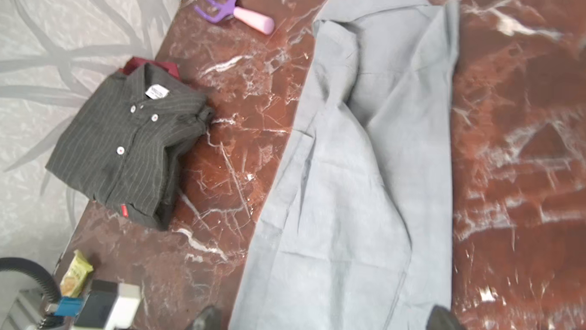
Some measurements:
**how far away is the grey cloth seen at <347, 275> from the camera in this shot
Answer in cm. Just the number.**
33.1

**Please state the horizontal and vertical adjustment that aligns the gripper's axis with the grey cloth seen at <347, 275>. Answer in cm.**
3.3 to the right; 17.8 down

